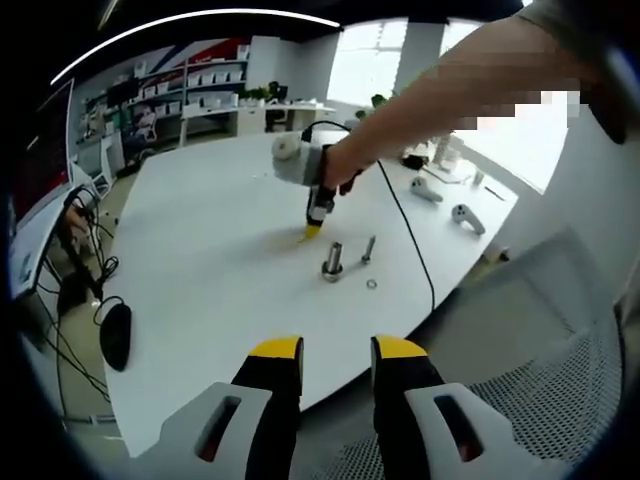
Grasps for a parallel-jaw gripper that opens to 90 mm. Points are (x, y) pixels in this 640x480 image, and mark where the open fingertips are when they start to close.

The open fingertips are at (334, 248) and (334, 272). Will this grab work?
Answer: Yes

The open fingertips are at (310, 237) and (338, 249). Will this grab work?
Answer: No

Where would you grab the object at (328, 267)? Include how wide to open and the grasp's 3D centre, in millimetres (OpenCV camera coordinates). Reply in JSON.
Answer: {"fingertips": [[322, 257], [345, 262]], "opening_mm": 38, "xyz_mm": [0, 26, 339]}

